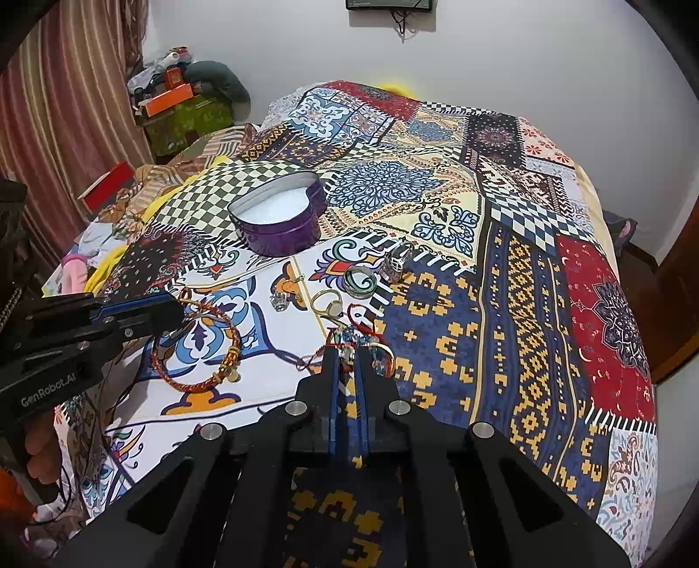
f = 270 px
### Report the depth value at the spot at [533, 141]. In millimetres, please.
about 441 mm

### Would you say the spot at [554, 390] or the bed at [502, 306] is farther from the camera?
the bed at [502, 306]

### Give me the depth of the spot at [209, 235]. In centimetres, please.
about 28.2 cm

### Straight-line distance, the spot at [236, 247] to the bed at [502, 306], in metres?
about 0.246 m

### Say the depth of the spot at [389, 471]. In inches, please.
about 3.2 in

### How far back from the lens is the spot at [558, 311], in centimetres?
about 16.2 cm

